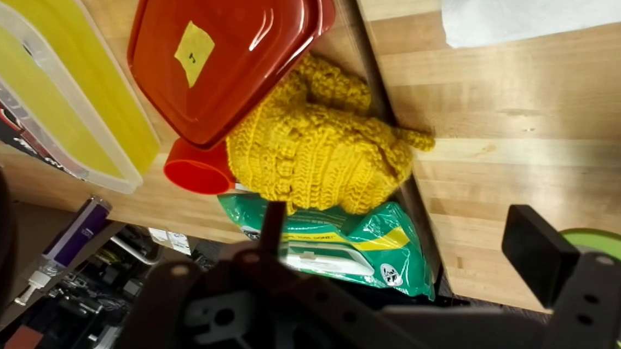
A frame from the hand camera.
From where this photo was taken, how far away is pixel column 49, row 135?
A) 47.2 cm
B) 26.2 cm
A

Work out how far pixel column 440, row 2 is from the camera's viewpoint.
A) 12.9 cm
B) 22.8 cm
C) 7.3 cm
B

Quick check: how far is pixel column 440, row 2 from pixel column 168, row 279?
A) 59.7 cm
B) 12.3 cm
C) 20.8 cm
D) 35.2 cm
C

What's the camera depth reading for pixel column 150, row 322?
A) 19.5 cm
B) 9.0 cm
B

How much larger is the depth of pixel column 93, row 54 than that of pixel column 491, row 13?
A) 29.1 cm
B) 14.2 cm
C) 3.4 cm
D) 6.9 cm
B

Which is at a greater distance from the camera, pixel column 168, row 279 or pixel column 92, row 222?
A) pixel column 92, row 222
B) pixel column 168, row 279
A

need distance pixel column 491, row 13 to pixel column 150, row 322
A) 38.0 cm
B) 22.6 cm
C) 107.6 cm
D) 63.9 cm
B

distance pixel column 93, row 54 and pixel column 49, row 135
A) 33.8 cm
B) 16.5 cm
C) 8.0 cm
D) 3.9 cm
B

